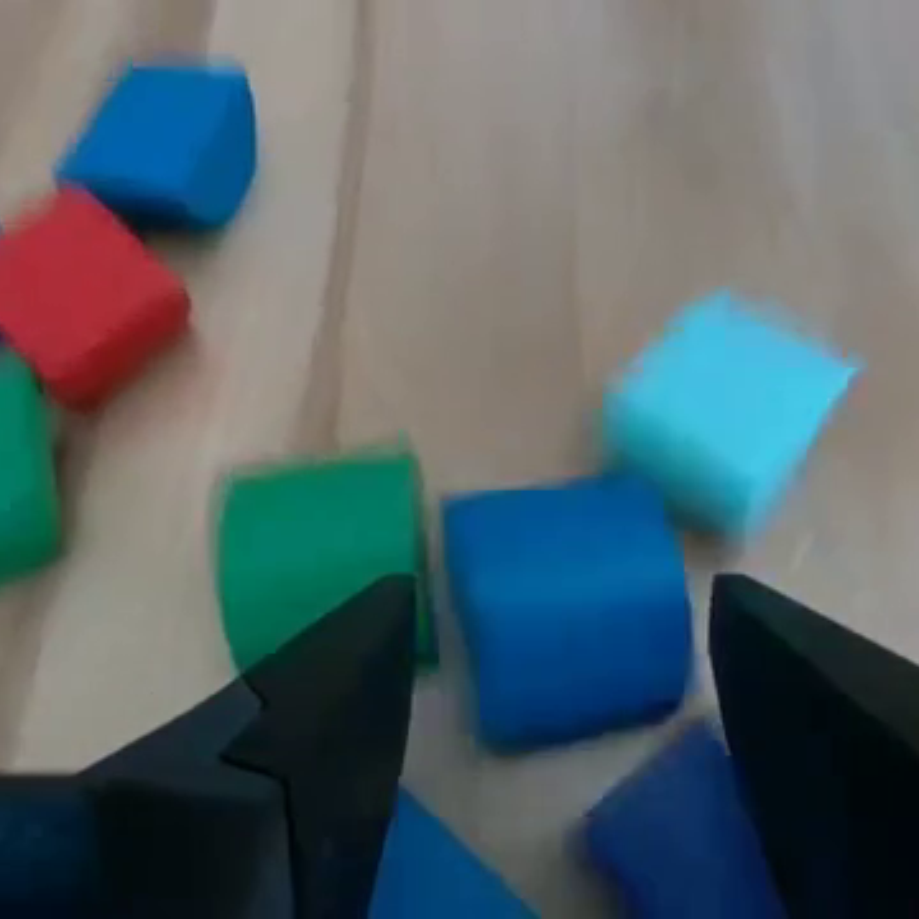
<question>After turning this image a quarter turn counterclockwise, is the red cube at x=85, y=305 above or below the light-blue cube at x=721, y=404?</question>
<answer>Below.</answer>
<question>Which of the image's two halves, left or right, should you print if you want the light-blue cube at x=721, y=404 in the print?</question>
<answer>Right.</answer>
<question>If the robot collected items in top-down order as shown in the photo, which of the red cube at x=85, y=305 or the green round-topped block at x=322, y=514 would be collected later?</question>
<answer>The green round-topped block.</answer>
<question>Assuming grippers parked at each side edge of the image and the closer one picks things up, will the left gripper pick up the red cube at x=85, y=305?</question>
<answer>Yes.</answer>
